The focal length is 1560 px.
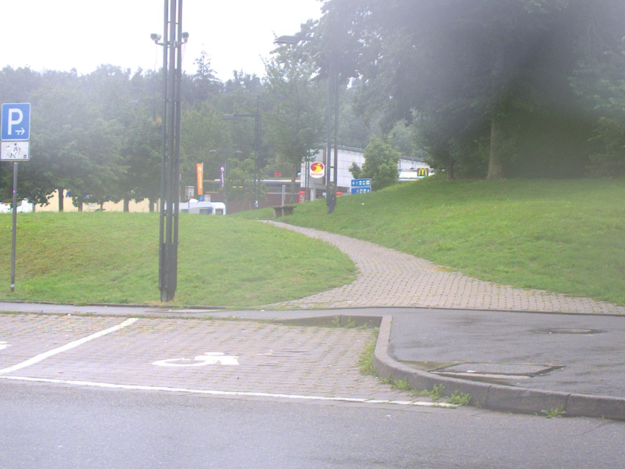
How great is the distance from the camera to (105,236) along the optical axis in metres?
29.1

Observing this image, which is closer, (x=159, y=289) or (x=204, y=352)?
(x=204, y=352)

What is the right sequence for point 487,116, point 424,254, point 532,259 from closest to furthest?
point 532,259 → point 424,254 → point 487,116

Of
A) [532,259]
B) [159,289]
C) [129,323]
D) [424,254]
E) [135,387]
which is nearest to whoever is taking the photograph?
[135,387]

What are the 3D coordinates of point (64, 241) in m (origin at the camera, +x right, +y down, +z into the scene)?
(-4.70, 0.13, 29.38)

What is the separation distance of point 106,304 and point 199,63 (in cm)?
387

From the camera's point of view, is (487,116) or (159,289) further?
(487,116)

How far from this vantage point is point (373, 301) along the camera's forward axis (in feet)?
73.1

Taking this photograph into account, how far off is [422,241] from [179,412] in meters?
22.3

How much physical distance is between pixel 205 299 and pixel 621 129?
26.5 m

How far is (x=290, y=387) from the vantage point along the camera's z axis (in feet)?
44.1

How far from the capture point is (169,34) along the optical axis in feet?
76.0

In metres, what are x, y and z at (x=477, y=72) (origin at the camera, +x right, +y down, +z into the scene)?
(5.49, -5.36, 51.86)

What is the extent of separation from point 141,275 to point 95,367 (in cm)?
1059

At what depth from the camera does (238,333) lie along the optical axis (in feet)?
61.7

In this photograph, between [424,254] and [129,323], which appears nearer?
[129,323]

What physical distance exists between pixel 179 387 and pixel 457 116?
3747 centimetres

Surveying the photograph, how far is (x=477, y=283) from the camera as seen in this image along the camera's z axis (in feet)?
79.7

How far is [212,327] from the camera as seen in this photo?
19.5m

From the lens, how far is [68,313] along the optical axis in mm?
21621

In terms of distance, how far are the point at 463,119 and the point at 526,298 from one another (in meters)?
27.6

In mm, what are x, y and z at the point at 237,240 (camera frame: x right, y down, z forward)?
(-1347, 102, 27964)

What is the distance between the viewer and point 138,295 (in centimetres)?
2437
